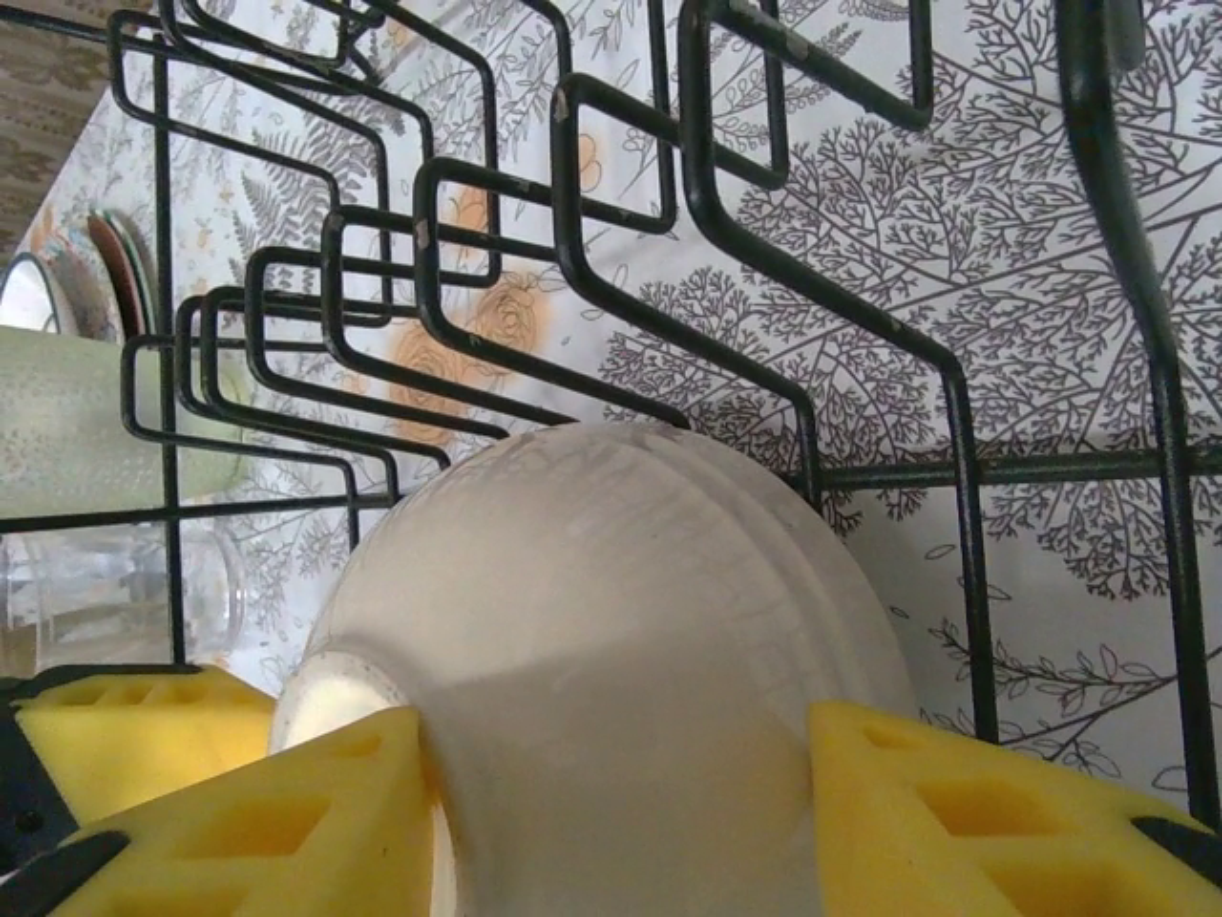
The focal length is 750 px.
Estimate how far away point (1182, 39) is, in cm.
11.4
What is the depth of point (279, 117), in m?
0.307
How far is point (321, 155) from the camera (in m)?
0.285
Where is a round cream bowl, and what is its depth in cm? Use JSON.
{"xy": [608, 612], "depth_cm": 9.6}
